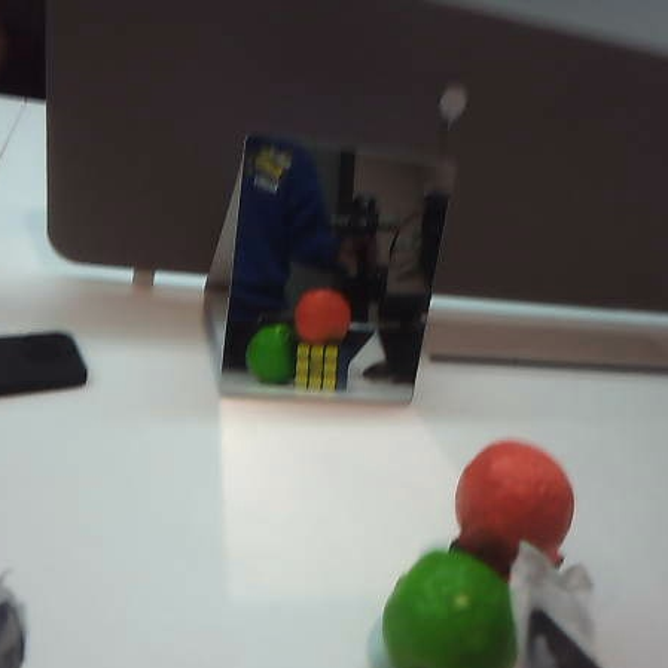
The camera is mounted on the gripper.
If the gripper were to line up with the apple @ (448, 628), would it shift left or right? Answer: right
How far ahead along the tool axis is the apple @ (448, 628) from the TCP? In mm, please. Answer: 192
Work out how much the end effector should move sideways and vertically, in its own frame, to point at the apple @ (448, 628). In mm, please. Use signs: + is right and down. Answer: 73, 233
